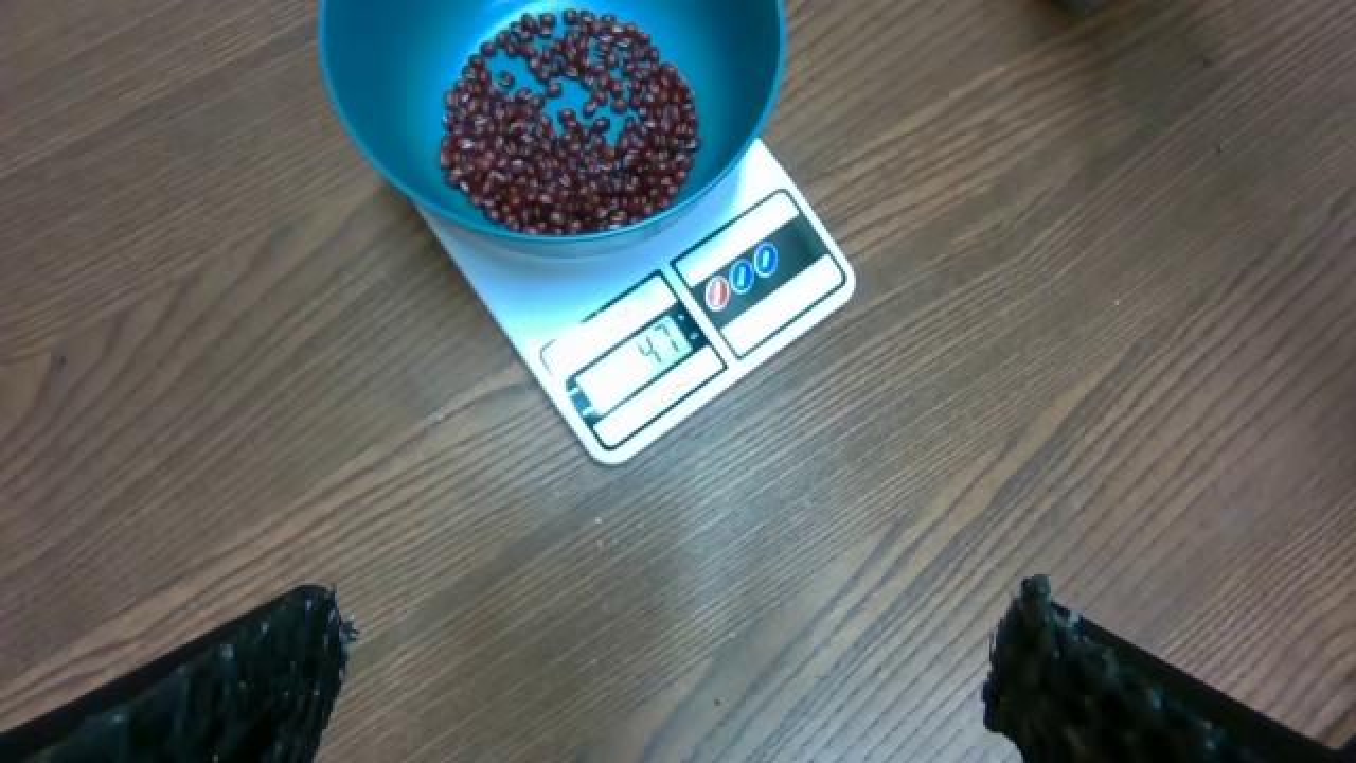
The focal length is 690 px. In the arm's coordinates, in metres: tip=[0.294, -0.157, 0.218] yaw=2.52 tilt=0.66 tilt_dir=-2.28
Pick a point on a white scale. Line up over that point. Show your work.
White scale: at (513, 291)
Spot straight below the gripper: (644, 555)
Gap right in the image ≈ -0.062 m
Gap up in the image ≈ 0.116 m
Image right, in the arm's axes = (cos(yaw), sin(yaw)) = (cos(2.52), sin(2.52)) = (-0.813, 0.582)
Image up, in the arm's axes = (-sin(yaw), cos(yaw)) = (-0.582, -0.813)
Move = gap right * image right + gap up * image up = -0.062 * (-0.813, 0.582) + 0.116 * (-0.582, -0.813) = (-0.017, -0.130) m
Target = tip + move = (0.294, -0.157) + (-0.017, -0.130) = (0.277, -0.287) m
Length of the move = sqrt((-0.017)^2 + (-0.130)^2) = 0.131 m
Lined up before moving (within 0.02 m)? 0.131 >= 0.02, so no
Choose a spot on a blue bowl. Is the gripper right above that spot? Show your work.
Blue bowl: at (378, 71)
Spot straight below the gripper: (644, 555)
Gap right in the image ≈ -0.110 m
Gap up in the image ≈ 0.184 m
Image right, in the arm's axes = (cos(yaw), sin(yaw)) = (cos(2.52), sin(2.52)) = (-0.813, 0.582)
Image up, in the arm's axes = (-sin(yaw), cos(yaw)) = (-0.582, -0.813)
Move = gap right * image right + gap up * image up = -0.110 * (-0.813, 0.582) + 0.184 * (-0.582, -0.813) = (-0.018, -0.214) m
Target = tip + move = (0.294, -0.157) + (-0.018, -0.214) = (0.276, -0.371) m
Length of the move = sqrt((-0.018)^2 + (-0.214)^2) = 0.215 m
Lined up (within 0.02 m)? 0.215 >= 0.02, so no
